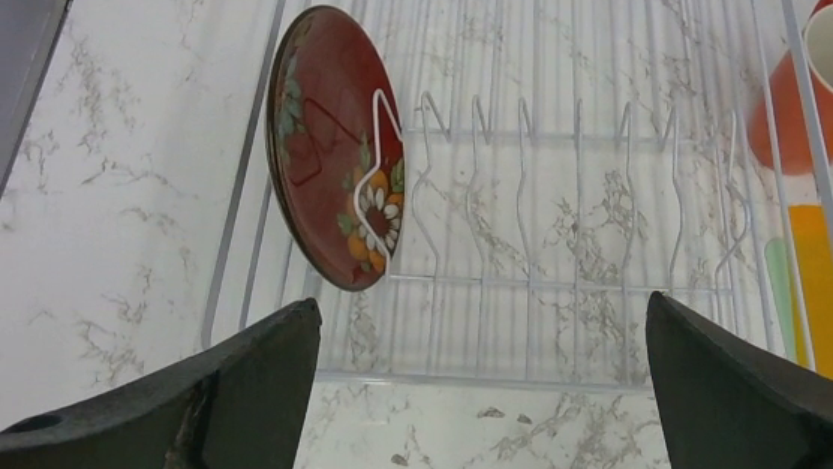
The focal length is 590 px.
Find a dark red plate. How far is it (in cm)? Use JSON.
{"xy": [327, 74], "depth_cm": 32.2}
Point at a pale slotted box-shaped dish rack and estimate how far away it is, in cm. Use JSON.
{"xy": [564, 29], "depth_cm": 47.9}
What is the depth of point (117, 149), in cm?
42.3
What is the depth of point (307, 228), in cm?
28.6
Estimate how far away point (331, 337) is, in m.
0.378
